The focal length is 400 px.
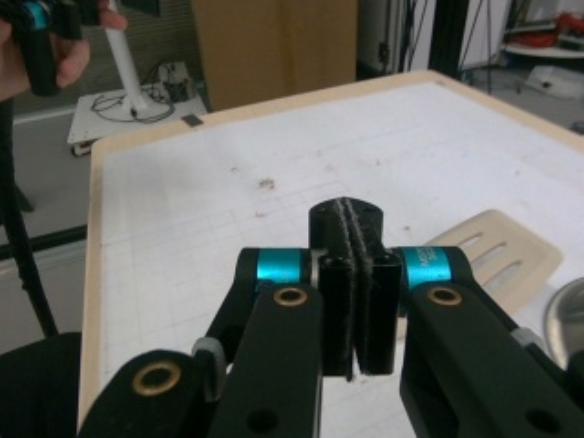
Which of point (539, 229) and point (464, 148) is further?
point (464, 148)

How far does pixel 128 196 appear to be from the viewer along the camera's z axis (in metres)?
0.433

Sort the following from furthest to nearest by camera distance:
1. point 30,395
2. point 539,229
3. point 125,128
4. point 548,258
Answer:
1. point 125,128
2. point 30,395
3. point 539,229
4. point 548,258

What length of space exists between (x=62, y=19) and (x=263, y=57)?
5.637ft

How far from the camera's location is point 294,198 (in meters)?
0.402

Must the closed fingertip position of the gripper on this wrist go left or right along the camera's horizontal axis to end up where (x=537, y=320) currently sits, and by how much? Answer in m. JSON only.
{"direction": "right", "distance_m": 0.155}

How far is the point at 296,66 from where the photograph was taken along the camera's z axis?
75.38 inches

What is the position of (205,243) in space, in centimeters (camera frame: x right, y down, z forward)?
(-7.7, 2.2, 35.6)

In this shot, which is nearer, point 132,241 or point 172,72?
point 132,241

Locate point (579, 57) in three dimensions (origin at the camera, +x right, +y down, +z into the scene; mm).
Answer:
(1751, -985, 2358)

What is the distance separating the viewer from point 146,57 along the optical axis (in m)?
2.313

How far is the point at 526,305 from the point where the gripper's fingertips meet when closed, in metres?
0.229

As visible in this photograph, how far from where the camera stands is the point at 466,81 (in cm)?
235.0

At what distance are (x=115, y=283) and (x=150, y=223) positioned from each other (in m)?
0.080

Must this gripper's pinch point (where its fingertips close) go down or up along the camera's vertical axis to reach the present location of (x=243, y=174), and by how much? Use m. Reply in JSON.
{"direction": "up", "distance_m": 0.057}

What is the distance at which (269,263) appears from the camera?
77 millimetres

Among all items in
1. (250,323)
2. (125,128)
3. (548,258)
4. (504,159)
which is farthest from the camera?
(125,128)

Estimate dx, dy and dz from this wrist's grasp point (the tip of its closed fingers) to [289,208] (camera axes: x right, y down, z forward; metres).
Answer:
(-0.014, -0.016, 0.275)

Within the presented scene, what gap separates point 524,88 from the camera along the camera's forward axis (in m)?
2.279

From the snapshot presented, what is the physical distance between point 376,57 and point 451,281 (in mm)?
2323

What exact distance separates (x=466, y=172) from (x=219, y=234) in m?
0.264

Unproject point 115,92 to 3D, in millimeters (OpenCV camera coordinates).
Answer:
(-1062, -766, 2406)

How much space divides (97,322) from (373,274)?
283 mm

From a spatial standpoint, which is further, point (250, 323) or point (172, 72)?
point (172, 72)

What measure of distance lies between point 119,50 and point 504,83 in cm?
218.1

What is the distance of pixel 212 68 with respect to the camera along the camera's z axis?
1.855m

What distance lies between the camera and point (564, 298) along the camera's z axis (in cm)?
27.2
